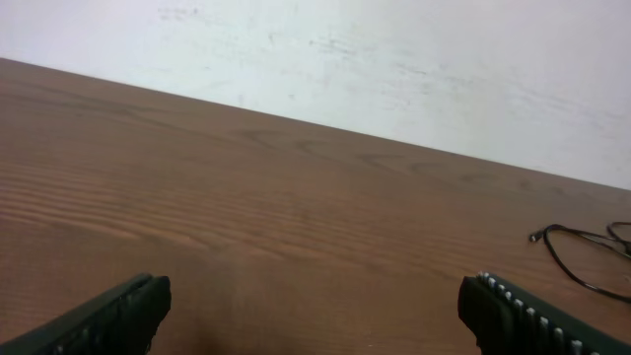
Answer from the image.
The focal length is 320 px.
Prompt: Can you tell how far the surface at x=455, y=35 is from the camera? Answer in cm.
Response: 53.8

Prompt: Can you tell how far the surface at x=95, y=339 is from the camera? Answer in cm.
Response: 6.8

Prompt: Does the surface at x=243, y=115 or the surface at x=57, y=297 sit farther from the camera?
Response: surface at x=243, y=115

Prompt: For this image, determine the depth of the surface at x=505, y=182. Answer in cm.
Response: 60.7

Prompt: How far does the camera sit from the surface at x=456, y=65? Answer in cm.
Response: 56.5

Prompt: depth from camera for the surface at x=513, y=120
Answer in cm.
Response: 62.9

